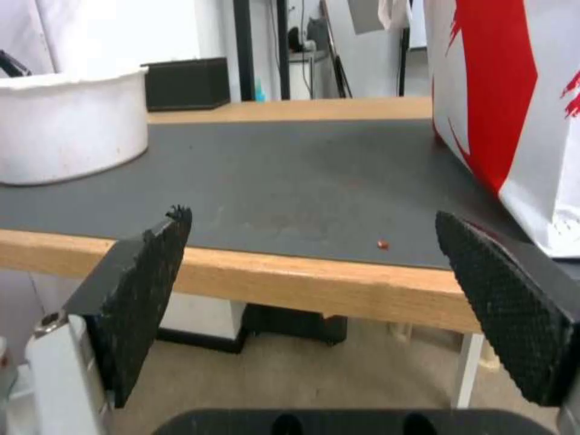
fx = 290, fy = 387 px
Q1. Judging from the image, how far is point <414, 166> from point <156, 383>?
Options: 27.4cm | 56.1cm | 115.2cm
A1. 115.2cm

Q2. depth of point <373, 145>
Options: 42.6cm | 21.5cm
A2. 42.6cm

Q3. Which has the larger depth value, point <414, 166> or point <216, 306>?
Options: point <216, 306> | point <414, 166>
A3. point <216, 306>

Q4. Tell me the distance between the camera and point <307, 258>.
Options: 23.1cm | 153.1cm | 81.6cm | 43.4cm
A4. 23.1cm

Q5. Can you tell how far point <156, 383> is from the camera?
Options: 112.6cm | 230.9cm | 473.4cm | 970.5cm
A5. 112.6cm

